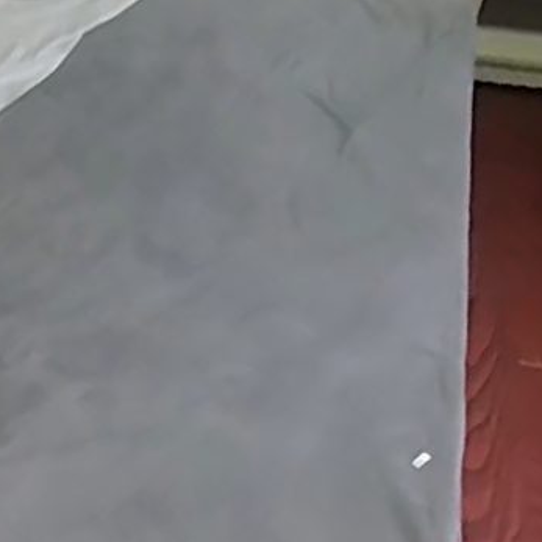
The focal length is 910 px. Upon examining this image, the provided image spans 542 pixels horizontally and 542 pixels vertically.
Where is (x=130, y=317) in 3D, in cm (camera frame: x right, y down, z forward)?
(-17.9, 6.0, 115.3)

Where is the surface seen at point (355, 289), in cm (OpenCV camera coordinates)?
(11.0, 2.5, 122.7)

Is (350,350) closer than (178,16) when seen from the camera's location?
Yes

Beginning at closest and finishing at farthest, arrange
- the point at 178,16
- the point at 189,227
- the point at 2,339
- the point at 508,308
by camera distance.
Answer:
the point at 2,339
the point at 189,227
the point at 178,16
the point at 508,308

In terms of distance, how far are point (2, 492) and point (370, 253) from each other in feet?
1.905

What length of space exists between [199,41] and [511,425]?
0.857m

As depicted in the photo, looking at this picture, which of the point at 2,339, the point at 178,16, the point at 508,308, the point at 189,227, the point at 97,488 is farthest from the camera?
the point at 508,308

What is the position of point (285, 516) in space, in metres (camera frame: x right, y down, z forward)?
(0.015, 0.273, 1.013)

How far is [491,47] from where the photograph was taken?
214.7 cm

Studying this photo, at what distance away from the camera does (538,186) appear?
212.1cm

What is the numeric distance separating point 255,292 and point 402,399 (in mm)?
238

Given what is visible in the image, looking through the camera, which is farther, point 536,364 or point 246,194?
point 536,364

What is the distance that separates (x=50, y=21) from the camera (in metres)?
1.552

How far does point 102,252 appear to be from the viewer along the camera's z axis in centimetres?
122.4

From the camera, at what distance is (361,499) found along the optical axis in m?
1.032

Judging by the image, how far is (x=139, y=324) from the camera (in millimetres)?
1149

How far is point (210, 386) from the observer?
43.44 inches

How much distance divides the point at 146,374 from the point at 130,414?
61mm

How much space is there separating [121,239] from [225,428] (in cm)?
32.3

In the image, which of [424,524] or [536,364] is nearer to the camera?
[424,524]

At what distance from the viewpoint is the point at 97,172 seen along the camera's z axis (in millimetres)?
1322

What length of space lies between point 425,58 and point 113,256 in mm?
644

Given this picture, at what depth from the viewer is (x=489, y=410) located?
65.31 inches
